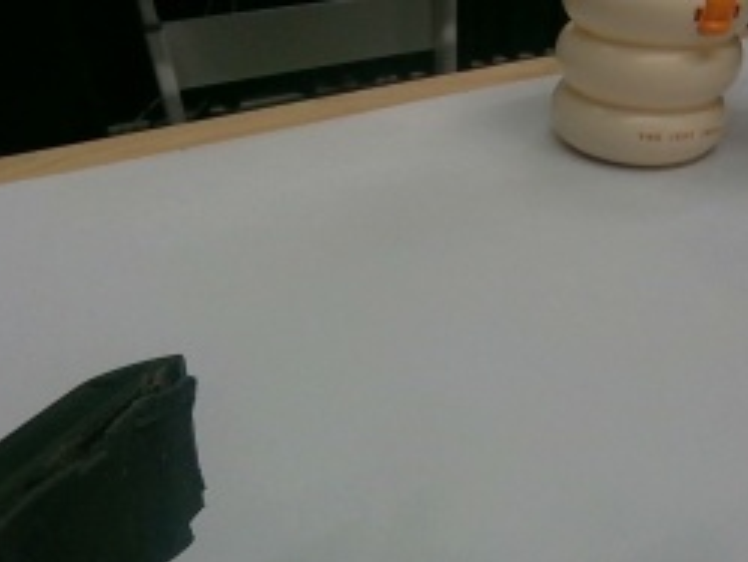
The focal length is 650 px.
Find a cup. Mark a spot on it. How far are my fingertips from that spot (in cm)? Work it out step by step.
Where the fingertips would meet: at (512, 404), depth ~ 11.4 cm
Cup: at (644, 82), depth ~ 33.9 cm
Ahead = object depth - fingertip depth = 33.9 - 11.4 = 22.5 cm
Right of the fingertips ~ 8.8 cm
Down from the fingertips ~ -15.3 cm
Total distance = sqrt(ahead**2 + right**2 + down**2) = sqrt(22.5**2 + 8.8**2 + (-15.3)**2) = 28.6 cm
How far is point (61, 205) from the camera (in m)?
0.335
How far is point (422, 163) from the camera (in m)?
0.376
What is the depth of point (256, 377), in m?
0.237
